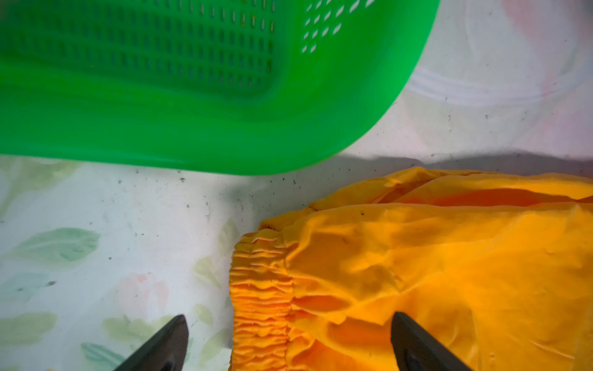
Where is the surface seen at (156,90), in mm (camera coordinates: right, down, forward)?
(-89, -70, 140)

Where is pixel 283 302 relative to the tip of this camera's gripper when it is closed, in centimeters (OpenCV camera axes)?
(-0.3, 1.1, 4.3)

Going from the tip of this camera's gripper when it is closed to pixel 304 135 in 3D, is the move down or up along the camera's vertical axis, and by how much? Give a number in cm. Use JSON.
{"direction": "up", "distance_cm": 7.4}

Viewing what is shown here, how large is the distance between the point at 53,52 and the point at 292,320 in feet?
0.708

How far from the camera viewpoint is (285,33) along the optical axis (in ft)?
0.480

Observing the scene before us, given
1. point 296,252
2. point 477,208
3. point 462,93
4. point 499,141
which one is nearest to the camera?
point 296,252

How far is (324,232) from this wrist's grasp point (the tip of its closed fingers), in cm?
6.2

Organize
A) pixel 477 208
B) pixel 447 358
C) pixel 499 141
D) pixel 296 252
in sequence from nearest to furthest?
pixel 447 358
pixel 296 252
pixel 477 208
pixel 499 141

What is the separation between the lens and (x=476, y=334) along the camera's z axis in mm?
207

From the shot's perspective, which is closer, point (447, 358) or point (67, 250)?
point (447, 358)

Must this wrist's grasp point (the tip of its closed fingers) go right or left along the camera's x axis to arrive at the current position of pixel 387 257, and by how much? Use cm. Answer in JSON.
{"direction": "right", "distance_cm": 6.8}

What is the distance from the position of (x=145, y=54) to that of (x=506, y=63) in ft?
0.981

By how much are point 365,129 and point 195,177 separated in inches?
5.04

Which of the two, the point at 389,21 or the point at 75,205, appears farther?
the point at 75,205

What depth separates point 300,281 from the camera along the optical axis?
13.5 centimetres

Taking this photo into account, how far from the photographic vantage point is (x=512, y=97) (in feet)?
0.660

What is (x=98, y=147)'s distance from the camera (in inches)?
2.51

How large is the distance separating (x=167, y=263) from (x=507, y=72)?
0.342m

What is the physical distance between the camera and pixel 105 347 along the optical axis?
174mm

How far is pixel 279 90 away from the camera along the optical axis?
0.499ft

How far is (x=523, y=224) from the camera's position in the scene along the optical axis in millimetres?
175

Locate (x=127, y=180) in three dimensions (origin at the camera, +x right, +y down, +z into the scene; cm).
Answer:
(-11.6, -1.4, 15.0)

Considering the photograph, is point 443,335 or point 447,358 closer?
point 447,358

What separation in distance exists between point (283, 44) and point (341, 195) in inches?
4.47

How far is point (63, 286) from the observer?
0.514ft

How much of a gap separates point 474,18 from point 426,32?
0.170m

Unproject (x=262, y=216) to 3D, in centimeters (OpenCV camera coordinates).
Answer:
(-2.3, 1.2, 17.7)
